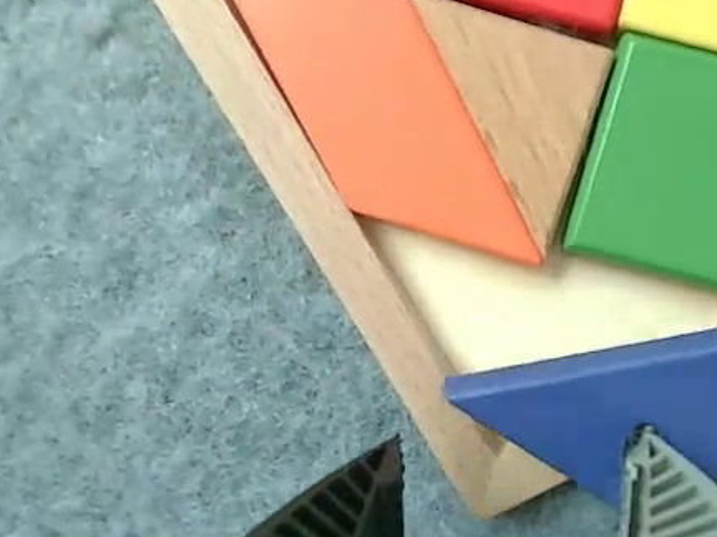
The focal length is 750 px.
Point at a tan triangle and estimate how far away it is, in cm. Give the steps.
Pixel: (528, 78)
Edges: (475, 120), (612, 49)
Apparent size = √((612 - 475)² + (120 - 49)²) = 154 px
Real size ≈ 2.3 cm
Depth = focal length · real size / apparent size = 750 · 2.3 / 154 = 11.2 cm
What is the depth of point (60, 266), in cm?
13.6
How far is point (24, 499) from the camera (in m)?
0.145
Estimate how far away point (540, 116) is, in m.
0.117
